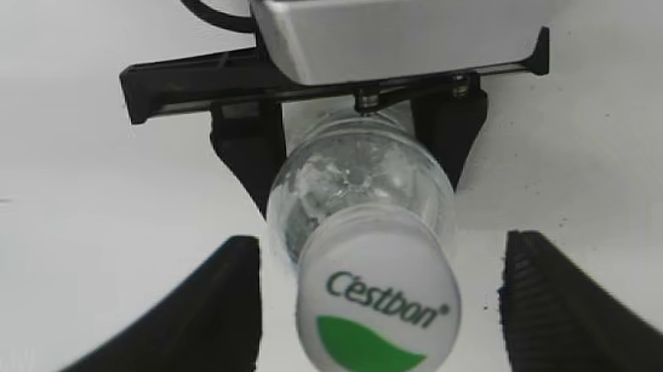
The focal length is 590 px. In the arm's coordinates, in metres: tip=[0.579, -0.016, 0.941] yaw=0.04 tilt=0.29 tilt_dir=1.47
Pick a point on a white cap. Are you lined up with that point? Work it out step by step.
White cap: at (377, 319)
Spot straight below the gripper: (385, 278)
Offset right in the image ≈ -0.002 m
Offset up in the image ≈ -0.002 m
Image right, in the arm's axes = (cos(yaw), sin(yaw)) = (cos(0.04), sin(0.04)) = (0.999, 0.040)
Image up, in the arm's axes = (-sin(yaw), cos(yaw)) = (-0.040, 0.999)
Move = offset right · image right + offset up · image up = -0.002 · (0.999, 0.040) + (-0.002) · (-0.040, 0.999) = (-0.002, -0.002) m
New position = tip + move = (0.579, -0.016) + (-0.002, -0.002) = (0.577, -0.018) m
Length of the move = √((-0.002)² + (-0.002)²) = 0.003 m
Lined up (within 0.02 m)? 0.003 < 0.02, so yes
